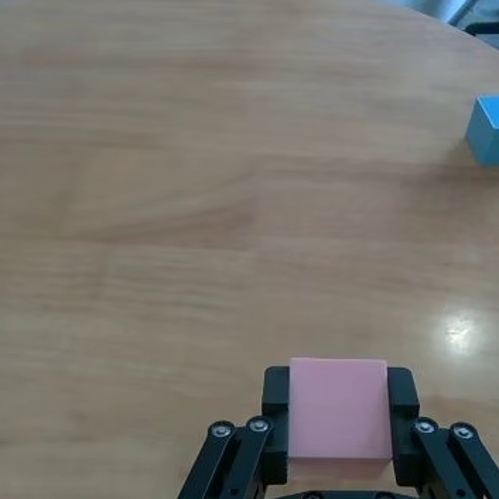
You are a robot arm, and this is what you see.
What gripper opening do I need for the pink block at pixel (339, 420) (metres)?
My estimate is 0.028m.
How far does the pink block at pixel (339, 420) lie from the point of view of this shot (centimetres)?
It's roughly 15.6cm from the lens.
